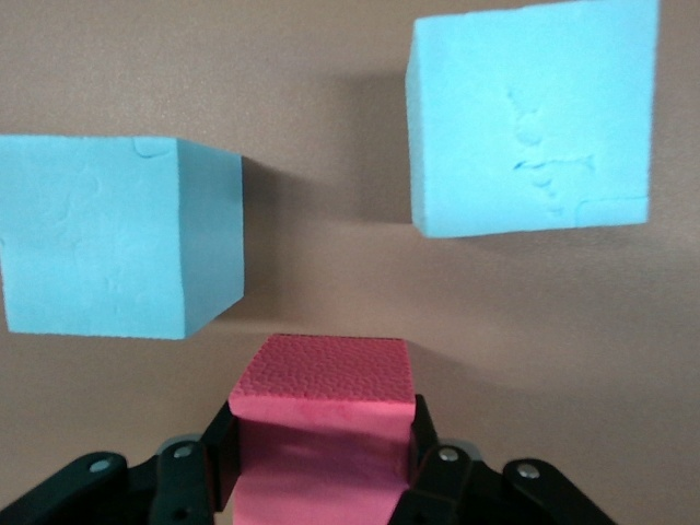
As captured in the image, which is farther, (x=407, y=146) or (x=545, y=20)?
(x=407, y=146)

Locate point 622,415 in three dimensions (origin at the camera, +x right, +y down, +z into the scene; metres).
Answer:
(0.121, 0.066, 0.188)

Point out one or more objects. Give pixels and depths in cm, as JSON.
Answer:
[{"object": "red block", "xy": [323, 410], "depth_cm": 13.5}]

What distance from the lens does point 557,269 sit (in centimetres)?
17.8

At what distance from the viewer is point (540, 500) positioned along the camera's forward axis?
0.094m

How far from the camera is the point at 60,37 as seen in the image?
0.567 ft

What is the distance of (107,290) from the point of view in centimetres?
12.8

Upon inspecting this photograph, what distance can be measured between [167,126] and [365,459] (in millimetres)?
152

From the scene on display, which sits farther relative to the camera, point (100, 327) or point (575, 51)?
point (100, 327)

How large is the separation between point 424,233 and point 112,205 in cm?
9.2

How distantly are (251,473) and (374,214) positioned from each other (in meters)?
0.107

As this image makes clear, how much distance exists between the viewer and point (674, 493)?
193 mm

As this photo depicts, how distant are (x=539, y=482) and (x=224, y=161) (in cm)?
14.2

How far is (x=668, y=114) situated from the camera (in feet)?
0.542

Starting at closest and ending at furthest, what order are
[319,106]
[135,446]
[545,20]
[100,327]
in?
1. [545,20]
2. [100,327]
3. [319,106]
4. [135,446]

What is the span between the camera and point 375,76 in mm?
169

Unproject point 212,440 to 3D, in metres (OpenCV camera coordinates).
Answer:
(-0.041, 0.051, 0.123)

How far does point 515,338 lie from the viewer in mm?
185
